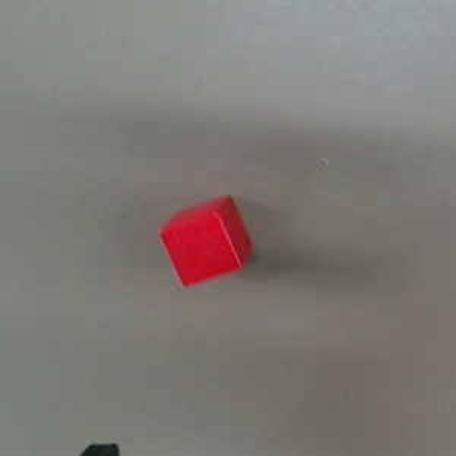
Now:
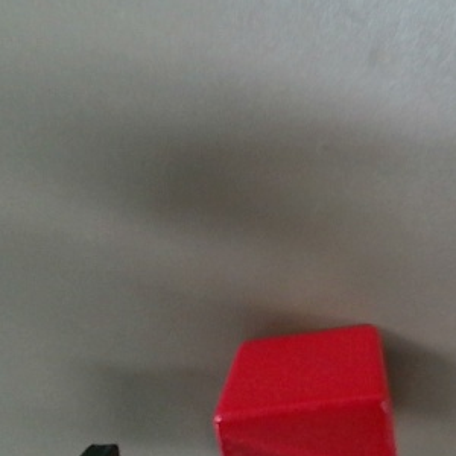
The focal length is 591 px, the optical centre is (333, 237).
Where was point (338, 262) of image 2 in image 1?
[206, 167]
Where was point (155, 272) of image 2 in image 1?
[134, 186]
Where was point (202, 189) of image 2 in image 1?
[144, 147]
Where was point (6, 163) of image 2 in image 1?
[65, 152]
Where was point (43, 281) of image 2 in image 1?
[89, 199]
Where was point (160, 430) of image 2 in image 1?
[151, 258]
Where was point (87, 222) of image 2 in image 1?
[102, 170]
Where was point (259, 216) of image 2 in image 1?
[169, 154]
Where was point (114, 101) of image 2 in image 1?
[102, 118]
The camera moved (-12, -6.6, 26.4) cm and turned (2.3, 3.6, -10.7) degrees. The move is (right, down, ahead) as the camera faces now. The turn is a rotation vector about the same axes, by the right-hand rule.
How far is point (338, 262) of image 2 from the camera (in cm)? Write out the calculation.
Same point in image 1: (206, 167)
Lens distortion: small
Corrected for the turn = (206, 167) rotated by (-2.3, -3.6, 10.7) degrees = (181, 164)
Shift in x = 181 − 338 = -157 px
Pixels from centre = 181 − 333 = -152 px
Depth = (focal length × move right − pixels from centre × move ahead) / shift = (591 × (-12) − (-152) × 26.4) / (-157) = (-7092 − (-4012.8)) / (-157) = -3079.2 / (-157) = 19.6 cm
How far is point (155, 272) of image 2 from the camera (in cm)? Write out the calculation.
Same point in image 1: (134, 186)
Lens distortion: small
Corrected for the turn = (134, 186) rotated by (-2.3, -3.6, 10.7) degrees = (104, 169)
Shift in y = 169 − 272 = -103 px
Pixels from centre = 169 − 237 = -68 px
Depth = (focal length × move down − pixels from centre × move ahead) / shift = (591 × (-6.6) − (-68) × 26.4) / (-103) = (-3900.6 − (-1795.2)) / (-103) = -2105.4 / (-103) = 20.4 cm
